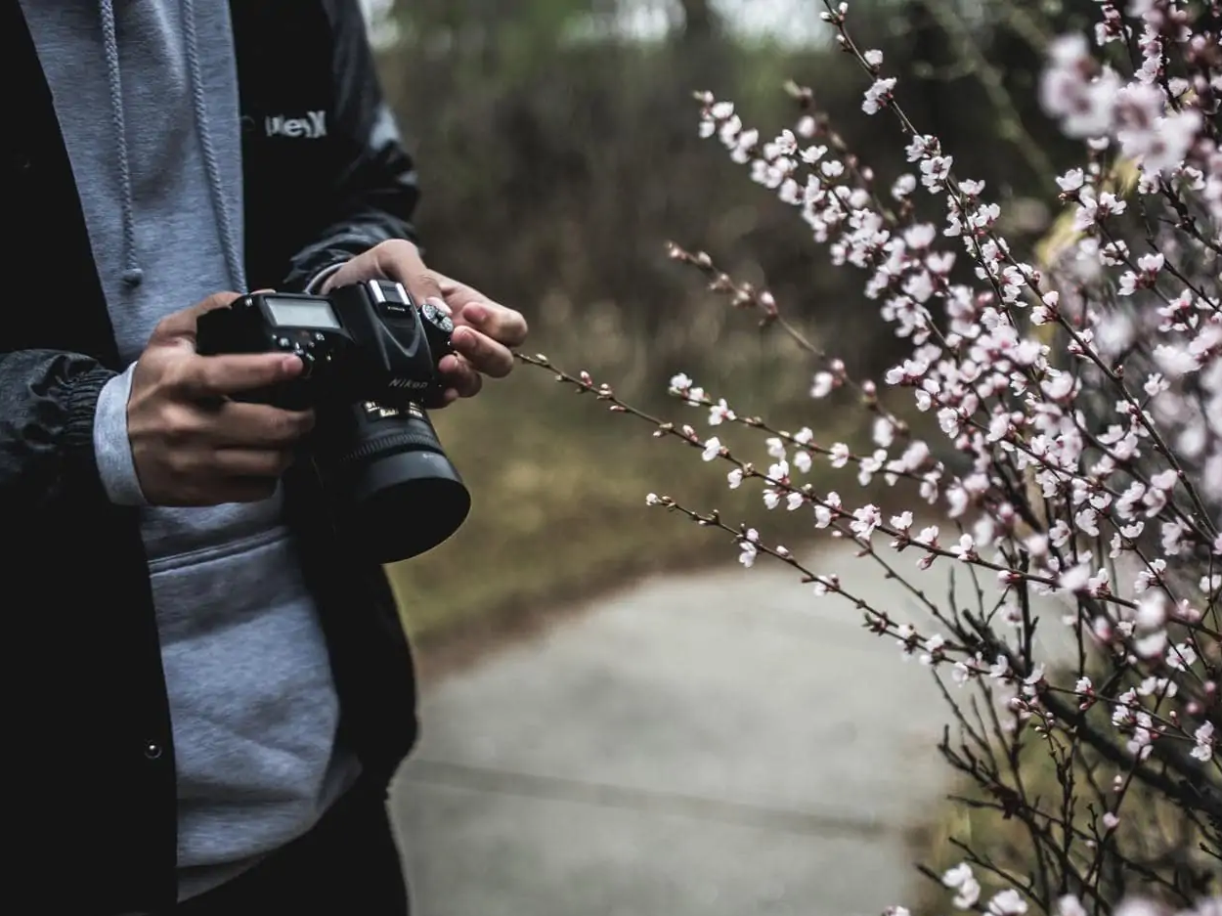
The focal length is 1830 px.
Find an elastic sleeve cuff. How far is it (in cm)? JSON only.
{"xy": [117, 443], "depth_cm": 89.9}
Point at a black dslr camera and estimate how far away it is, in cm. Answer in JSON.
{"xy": [359, 402], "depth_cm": 96.3}
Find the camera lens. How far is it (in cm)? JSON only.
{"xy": [389, 479], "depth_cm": 94.6}
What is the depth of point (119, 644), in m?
0.96
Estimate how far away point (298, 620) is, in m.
1.05
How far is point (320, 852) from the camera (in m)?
1.10
